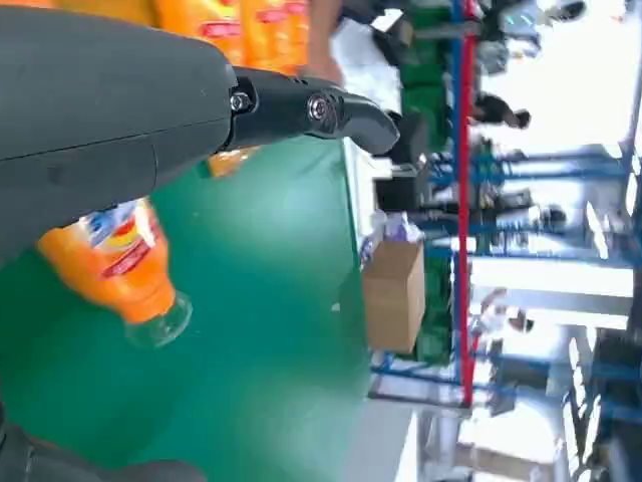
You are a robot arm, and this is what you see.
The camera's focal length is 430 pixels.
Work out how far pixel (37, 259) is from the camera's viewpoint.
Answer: Relative to the camera, pixel (37, 259) sits at a depth of 31.2 cm.
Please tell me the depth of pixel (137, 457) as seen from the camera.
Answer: Pixel (137, 457) sits 41.1 cm from the camera.
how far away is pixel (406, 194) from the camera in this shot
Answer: By my estimate, pixel (406, 194) is 110.1 cm from the camera.
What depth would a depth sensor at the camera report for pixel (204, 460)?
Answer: Along the camera's viewing axis, pixel (204, 460) is 50.8 cm out.
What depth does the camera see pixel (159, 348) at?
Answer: In camera coordinates, pixel (159, 348) has a depth of 43.6 cm.
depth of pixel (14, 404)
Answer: Pixel (14, 404) lies at roughly 29.6 cm from the camera.
